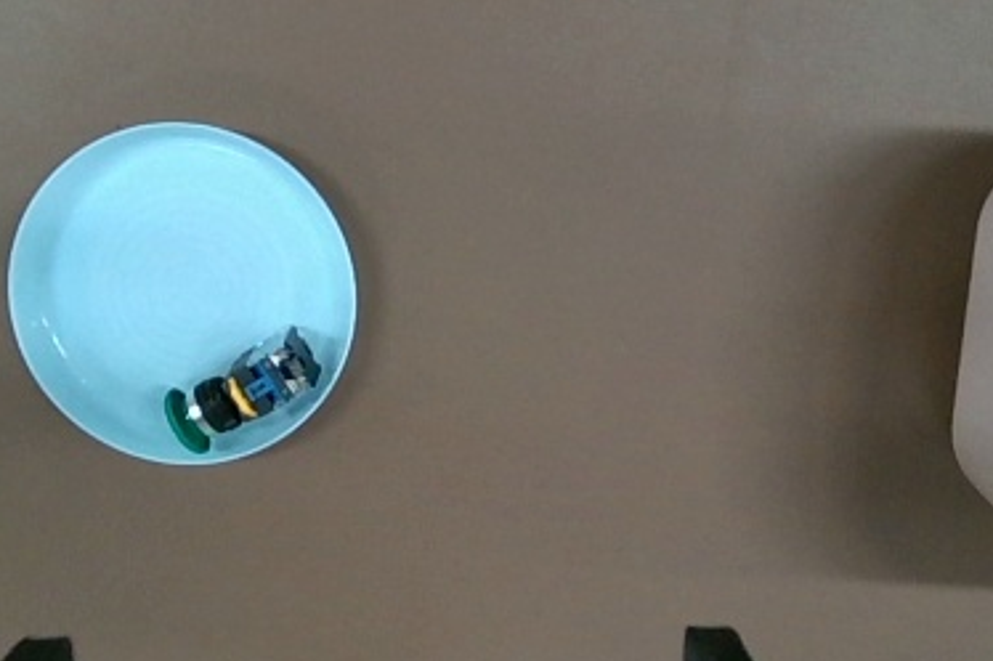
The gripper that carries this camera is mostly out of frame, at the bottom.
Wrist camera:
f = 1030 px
Relative to my fingers, the light blue plate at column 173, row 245 is on my left.
To line the gripper up with the light blue plate in its own frame, it must move 4 centimetres up.
Ignoring sideways offset, the light blue plate is ahead of the fingertips along the gripper's axis by 40 centimetres.
